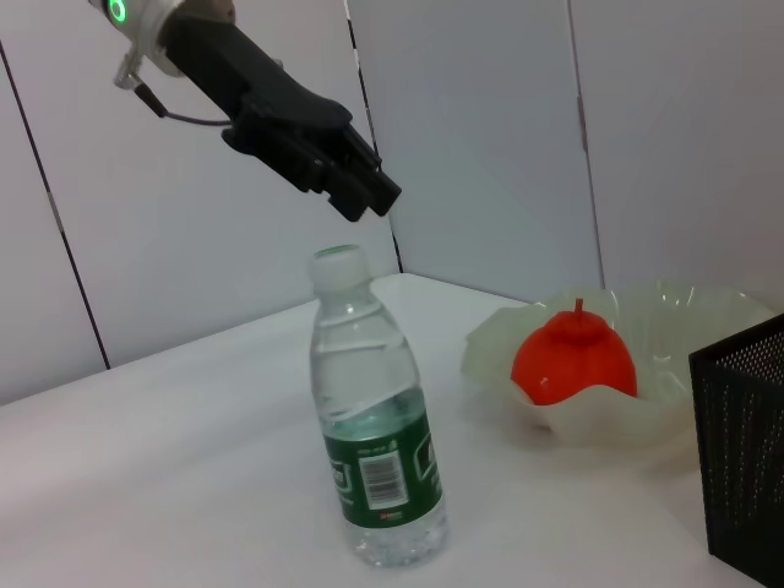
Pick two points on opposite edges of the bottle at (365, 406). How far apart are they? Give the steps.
True span ≈ 5.7 cm
Opposite edges: (318, 417), (422, 395)
Apparent span = √((422 - 318)² + (417 - 395)²) = 106 px
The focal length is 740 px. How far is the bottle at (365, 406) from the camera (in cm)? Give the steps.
Depth = focal length × true span / apparent span = 740 × 5.7 / 106 = 39.8 cm
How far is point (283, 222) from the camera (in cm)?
97.1
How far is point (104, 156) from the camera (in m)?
0.859
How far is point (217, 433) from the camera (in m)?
0.649
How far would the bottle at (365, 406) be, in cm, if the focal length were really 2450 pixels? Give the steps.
Depth = focal length × true span / apparent span = 2450 × 5.7 / 106 = 131.7 cm
